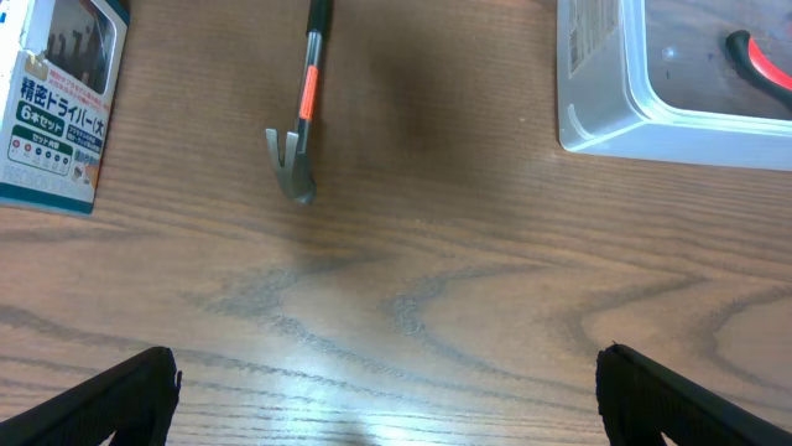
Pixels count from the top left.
lateral/vertical alignment correction for the black rounded tool handle at pixel (757, 69)
I need it in cm. Return JSON. Use signs: + is right and up. Answer: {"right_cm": 25.7, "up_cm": 4.6}
lateral/vertical alignment correction for the long orange-red sticker
I need it in cm. Return JSON. Positive means right and up. Answer: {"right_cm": -5.2, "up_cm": 3.7}
Is the gripper going to be short of the long orange-red sticker even after moving 40 cm in the direction it points? Return JSON. Answer: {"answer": false}
